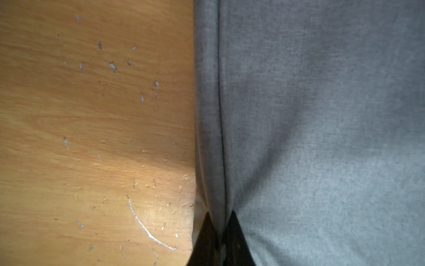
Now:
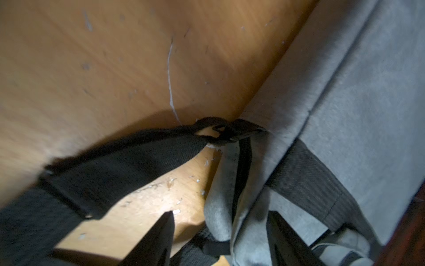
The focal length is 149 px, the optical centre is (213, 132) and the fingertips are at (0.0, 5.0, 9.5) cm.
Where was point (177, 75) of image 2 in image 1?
[144, 215]
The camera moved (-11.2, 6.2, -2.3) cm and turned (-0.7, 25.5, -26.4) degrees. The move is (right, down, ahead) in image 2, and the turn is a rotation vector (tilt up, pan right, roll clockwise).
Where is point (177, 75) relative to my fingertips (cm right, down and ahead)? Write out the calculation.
Match in image 1: (144, 215)
Lens distortion: small
Without the rotation = (144, 215) rotated by (0.7, -25.5, 26.4) degrees = (-18, 175)
Disparity in x = -18 - 177 = -195 px
Pixels from centre = -18 - 213 = -231 px
Depth = (focal length * move right - pixels from centre * move ahead) / disparity = (149 * (-11.2) - (-231) * (-2.3)) / (-195) = (-1668.8 - 531.3) / (-195) = -2200.1 / (-195) = 11.3 cm
Right of the camera ~ -2.8 cm
Down from the camera ~ -4.1 cm
Offset = (right, down, depth) - fingertips = (-2.8, -4.1, 11.3) - (0.0, 5.0, 9.5) = (-2.8, -9.1, 1.8) cm
Would closing now pinch that exact spot? no
